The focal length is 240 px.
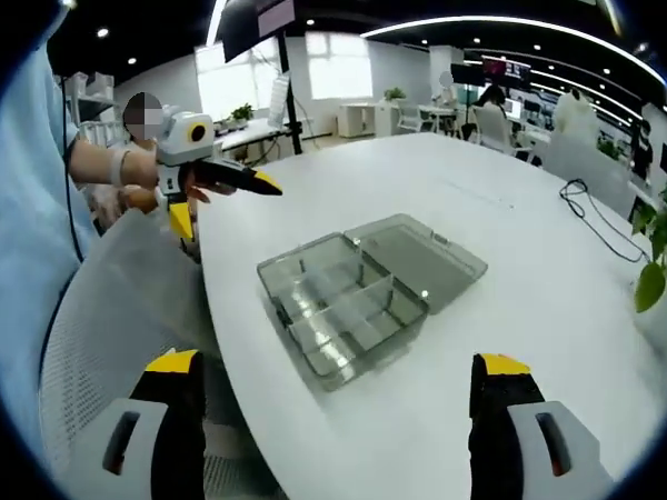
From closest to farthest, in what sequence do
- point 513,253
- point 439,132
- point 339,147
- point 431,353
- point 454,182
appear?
point 431,353 < point 513,253 < point 454,182 < point 339,147 < point 439,132

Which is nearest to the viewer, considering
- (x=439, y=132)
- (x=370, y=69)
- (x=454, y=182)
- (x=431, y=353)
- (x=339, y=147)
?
(x=431, y=353)

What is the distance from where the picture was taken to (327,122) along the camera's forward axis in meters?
4.58

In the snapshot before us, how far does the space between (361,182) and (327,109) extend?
4790mm

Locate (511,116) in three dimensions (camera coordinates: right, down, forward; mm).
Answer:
(1966, -1500, 1724)

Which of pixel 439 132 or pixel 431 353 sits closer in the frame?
pixel 431 353

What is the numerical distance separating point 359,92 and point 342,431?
5.62m

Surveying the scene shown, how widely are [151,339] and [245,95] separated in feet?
16.24

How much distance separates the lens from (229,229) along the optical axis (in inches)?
17.64

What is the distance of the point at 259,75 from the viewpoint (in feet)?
11.65

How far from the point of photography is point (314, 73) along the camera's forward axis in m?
3.92

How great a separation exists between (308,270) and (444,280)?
17.3cm

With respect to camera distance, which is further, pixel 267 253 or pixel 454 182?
pixel 454 182

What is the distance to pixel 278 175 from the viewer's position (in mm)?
684

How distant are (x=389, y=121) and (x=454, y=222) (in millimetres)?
3638

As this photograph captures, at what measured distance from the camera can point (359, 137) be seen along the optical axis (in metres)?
4.43

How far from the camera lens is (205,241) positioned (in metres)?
0.42

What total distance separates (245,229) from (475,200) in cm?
49.7

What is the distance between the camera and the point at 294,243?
382 millimetres

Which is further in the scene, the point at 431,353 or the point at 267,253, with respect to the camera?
the point at 267,253

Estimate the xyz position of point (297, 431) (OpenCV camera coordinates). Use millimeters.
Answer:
(-32, 157, 157)

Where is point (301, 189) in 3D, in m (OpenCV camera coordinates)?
(-0.079, -0.150, 0.566)

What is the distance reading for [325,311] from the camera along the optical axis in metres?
0.20
